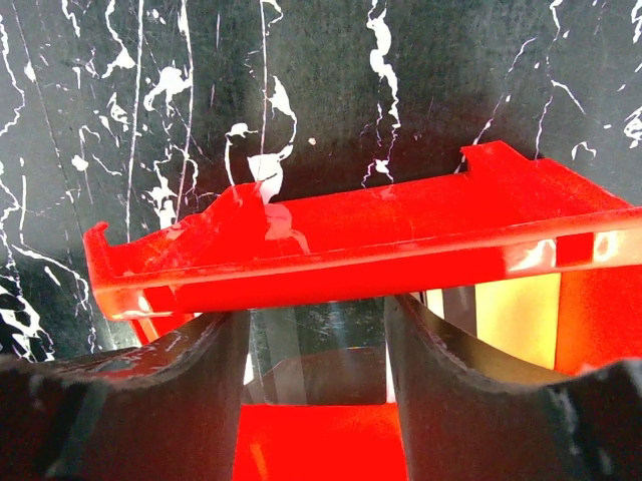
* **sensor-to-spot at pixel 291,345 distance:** 19cm.
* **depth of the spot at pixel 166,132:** 15cm.
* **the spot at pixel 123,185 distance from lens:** 17cm.
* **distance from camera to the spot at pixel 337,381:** 20cm.
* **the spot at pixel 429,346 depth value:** 9cm.
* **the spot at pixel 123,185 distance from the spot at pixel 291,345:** 10cm.
